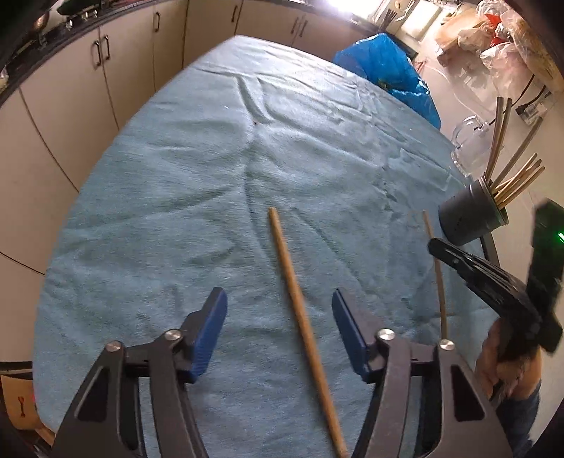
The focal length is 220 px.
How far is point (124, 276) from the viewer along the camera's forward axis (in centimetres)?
12.2

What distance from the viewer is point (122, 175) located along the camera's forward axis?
146 mm

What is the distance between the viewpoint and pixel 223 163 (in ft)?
0.59

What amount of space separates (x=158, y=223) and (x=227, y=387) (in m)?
0.13

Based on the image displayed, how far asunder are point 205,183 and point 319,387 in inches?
7.29

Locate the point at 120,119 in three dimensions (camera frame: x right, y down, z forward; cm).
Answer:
(-81.1, -58.9, 75.6)

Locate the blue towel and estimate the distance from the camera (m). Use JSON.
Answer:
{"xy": [176, 176], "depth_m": 0.162}

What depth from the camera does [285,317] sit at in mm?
148

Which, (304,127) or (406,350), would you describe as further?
(304,127)

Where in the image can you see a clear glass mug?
[471, 144]

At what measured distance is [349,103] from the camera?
300 millimetres

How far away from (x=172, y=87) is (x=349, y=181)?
249 millimetres

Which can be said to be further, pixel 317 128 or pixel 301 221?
pixel 317 128

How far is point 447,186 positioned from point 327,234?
0.31 metres

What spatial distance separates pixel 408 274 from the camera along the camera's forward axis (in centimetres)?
20.0

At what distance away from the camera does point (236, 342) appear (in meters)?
0.13

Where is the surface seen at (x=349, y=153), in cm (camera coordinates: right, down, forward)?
(8.4, -10.0, 24.0)

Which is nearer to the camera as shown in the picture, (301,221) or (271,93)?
(301,221)

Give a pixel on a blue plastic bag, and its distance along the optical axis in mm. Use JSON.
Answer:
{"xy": [388, 67], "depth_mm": 511}

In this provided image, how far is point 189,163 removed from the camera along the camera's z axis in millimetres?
171
